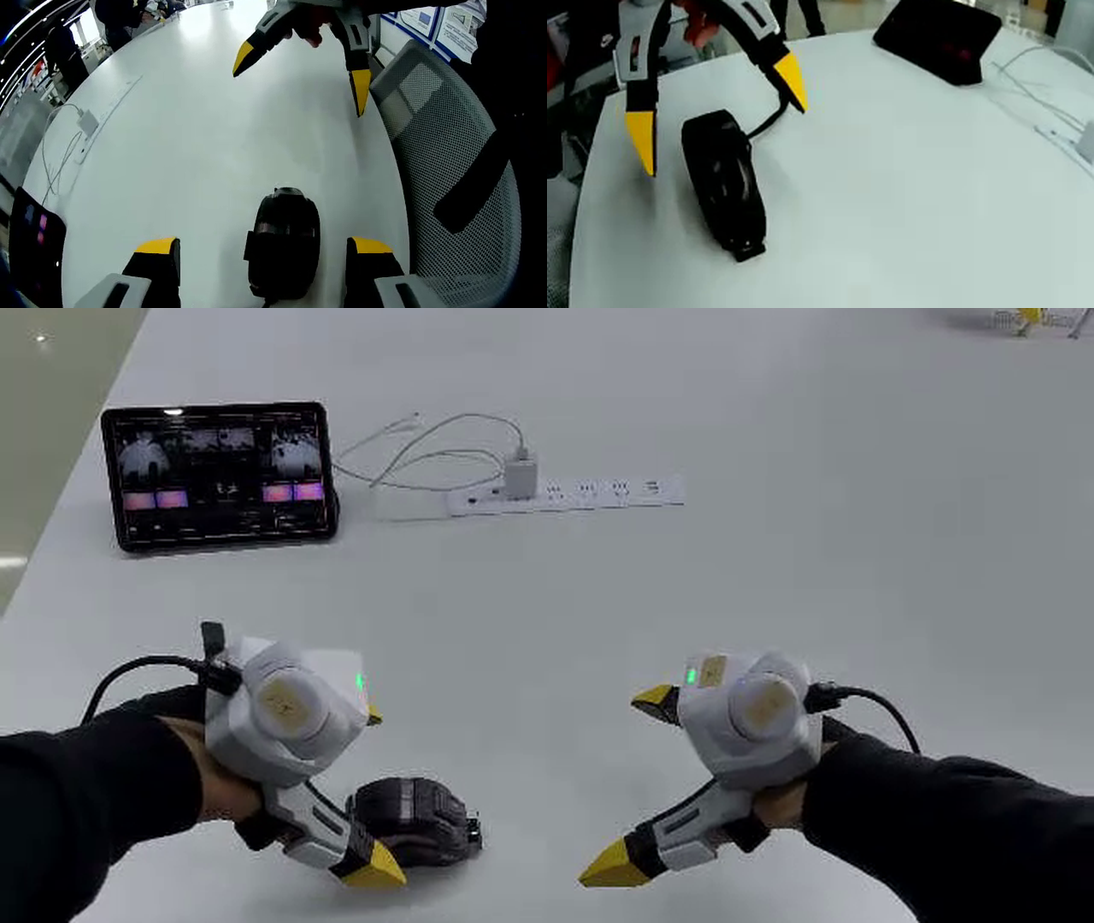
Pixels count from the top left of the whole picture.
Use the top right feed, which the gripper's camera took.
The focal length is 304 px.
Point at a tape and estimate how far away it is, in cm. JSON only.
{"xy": [726, 179], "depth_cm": 20.0}
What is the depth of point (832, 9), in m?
3.47
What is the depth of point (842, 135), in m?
0.32
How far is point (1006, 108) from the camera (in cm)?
35.1
